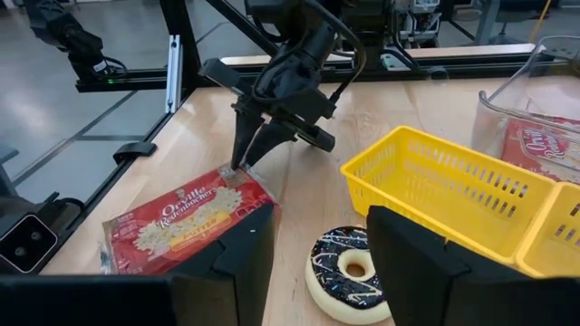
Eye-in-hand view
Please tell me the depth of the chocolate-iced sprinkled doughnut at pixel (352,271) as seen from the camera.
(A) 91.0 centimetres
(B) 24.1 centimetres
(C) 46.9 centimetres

(B) 24.1 centimetres

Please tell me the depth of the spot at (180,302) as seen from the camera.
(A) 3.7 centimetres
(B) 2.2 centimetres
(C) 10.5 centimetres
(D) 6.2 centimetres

(A) 3.7 centimetres

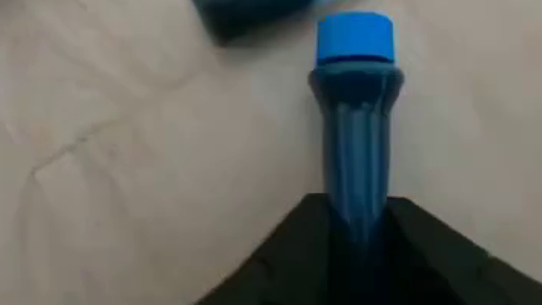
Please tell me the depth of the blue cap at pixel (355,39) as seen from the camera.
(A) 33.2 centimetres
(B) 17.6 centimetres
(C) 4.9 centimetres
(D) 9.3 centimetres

(D) 9.3 centimetres

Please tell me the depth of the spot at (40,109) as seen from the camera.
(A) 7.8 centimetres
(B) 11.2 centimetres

(B) 11.2 centimetres

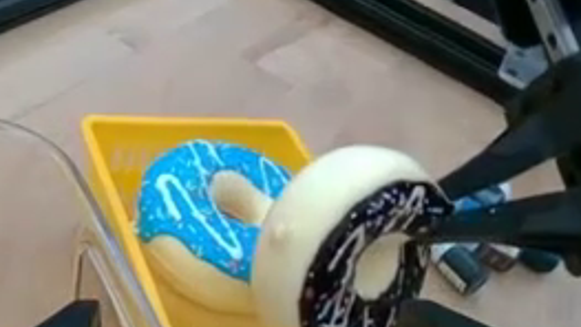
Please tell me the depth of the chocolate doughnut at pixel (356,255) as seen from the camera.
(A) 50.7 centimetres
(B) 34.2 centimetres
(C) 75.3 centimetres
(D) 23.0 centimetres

(D) 23.0 centimetres

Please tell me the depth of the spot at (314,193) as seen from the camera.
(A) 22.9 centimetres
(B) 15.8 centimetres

(A) 22.9 centimetres

